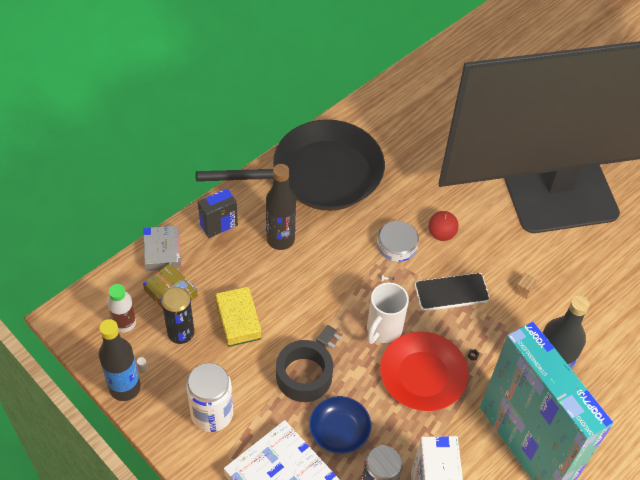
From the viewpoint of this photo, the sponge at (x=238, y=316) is 2.02 m away.
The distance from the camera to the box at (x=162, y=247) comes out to 2.11 m.
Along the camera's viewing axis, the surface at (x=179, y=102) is 3.32 m out.
